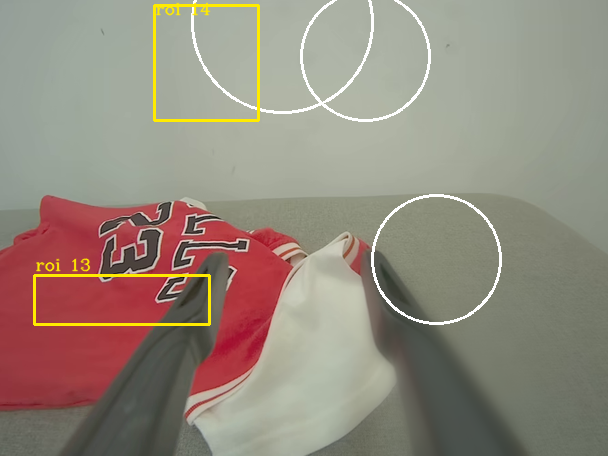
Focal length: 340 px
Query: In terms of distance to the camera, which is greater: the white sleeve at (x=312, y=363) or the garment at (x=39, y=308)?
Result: the garment
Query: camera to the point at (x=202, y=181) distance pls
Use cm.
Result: 67.0 centimeters
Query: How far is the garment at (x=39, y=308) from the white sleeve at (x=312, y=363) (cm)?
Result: 23.5 centimeters
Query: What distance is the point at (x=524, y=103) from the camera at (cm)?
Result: 60.2 centimeters
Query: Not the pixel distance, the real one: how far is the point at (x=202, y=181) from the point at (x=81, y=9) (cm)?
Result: 33.1 centimeters
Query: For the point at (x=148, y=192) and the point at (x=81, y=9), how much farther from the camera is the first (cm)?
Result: 13.0 centimeters
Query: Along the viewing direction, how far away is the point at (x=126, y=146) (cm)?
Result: 64.3 centimeters
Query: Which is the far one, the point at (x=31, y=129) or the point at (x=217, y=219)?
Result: the point at (x=31, y=129)
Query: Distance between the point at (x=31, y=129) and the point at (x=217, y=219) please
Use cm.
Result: 57.6 centimeters
